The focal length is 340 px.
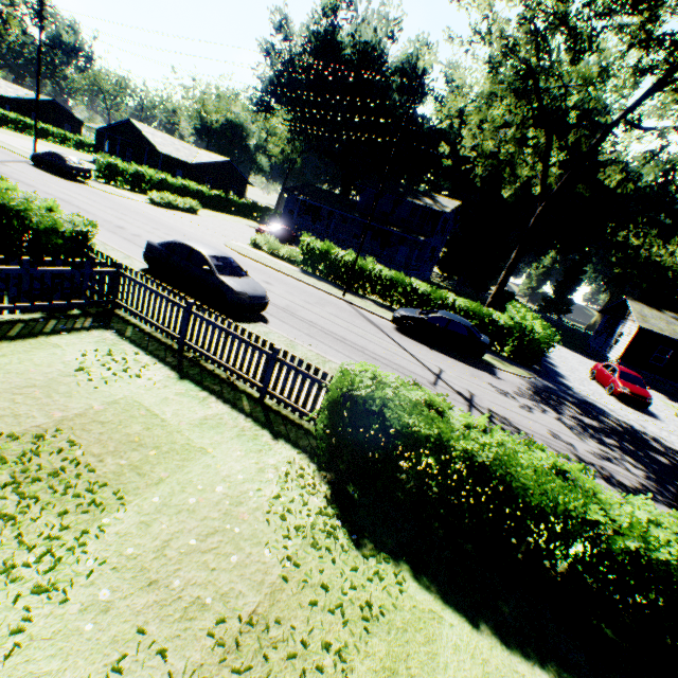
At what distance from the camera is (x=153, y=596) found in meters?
3.46

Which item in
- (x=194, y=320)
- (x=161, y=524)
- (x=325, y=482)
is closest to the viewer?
(x=161, y=524)

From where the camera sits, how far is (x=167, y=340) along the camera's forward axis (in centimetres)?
841

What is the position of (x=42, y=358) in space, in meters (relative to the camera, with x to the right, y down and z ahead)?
(-5.46, 0.36, 6.25)

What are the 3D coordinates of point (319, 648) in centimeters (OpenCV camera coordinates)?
(-20, 323, 354)

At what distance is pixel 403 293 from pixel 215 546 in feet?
64.2

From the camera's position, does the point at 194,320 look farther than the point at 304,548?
Yes

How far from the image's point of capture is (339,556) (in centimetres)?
455

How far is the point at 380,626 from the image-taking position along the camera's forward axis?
12.9 feet

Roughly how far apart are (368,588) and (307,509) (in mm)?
1321

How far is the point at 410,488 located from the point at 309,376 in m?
2.76

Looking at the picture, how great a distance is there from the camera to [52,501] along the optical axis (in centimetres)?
396

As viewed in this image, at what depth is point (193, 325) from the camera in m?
7.97

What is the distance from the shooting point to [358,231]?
42.0 meters

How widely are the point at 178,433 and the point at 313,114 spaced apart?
59264 millimetres

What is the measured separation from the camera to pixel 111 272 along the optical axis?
8492 mm

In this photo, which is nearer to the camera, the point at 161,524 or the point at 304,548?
the point at 161,524

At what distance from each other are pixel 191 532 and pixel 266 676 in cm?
173

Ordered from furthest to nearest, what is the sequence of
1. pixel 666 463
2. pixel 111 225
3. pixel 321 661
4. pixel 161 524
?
pixel 111 225, pixel 666 463, pixel 161 524, pixel 321 661

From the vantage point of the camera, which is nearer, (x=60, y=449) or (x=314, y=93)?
(x=60, y=449)

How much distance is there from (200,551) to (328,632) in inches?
67.4

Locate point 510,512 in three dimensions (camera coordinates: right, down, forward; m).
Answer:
(2.56, 2.59, 5.08)

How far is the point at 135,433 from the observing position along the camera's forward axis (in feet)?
17.5
